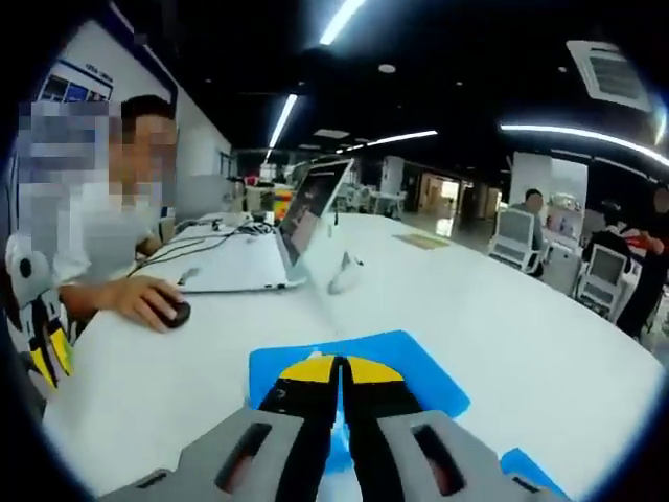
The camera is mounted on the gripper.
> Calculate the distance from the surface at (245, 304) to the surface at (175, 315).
0.12 m
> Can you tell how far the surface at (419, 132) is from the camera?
4.04 m
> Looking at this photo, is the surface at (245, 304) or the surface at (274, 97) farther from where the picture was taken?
the surface at (274, 97)
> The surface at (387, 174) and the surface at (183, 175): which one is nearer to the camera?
the surface at (183, 175)
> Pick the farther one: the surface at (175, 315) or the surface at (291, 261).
the surface at (291, 261)
